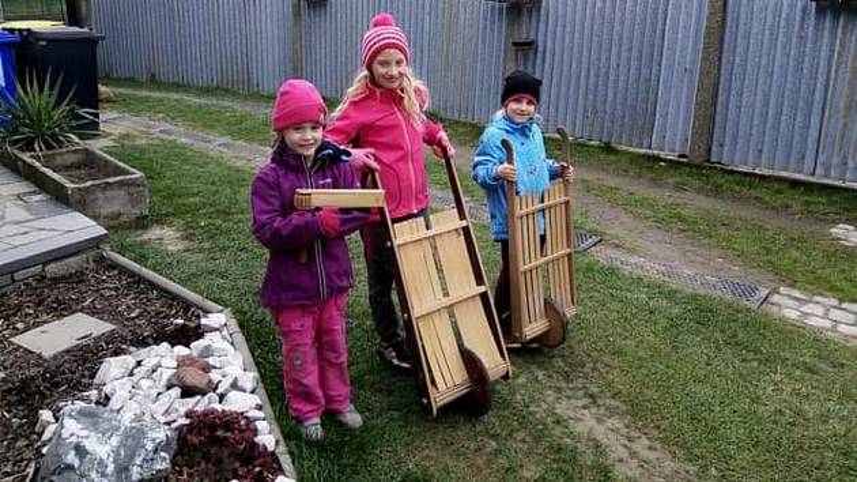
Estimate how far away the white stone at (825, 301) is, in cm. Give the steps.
Edge pixels: (811, 298), (839, 303)
Physical size ≈ 17.8 cm
Apparent size = √((839 − 811)² + (303 − 298)²) = 28 px
Focal length ≈ 770 px
Distance = focal length × physical size ÷ apparent size = 770 × 17.8 ÷ 28 = 489.5 cm
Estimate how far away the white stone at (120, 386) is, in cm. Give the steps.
Edge pixels: (104, 391), (133, 383)
Physical size ≈ 12.5 cm
Apparent size = √((133 − 104)² + (391 − 383)²) = 30 px
Distance = focal length × physical size ÷ apparent size = 770 × 12.5 ÷ 30 = 320.8 cm
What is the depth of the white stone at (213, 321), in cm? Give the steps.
Edge pixels: (200, 322), (226, 320)
Physical size ≈ 12.8 cm
Apparent size = √((226 − 200)² + (322 − 320)²) = 26 px
Distance = focal length × physical size ÷ apparent size = 770 × 12.8 ÷ 26 = 379.1 cm
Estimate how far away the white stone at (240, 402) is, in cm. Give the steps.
Edge pixels: (222, 400), (259, 407)
Physical size ≈ 15.1 cm
Apparent size = √((259 − 222)² + (407 − 400)²) = 38 px
Distance = focal length × physical size ÷ apparent size = 770 × 15.1 ÷ 38 = 306.0 cm
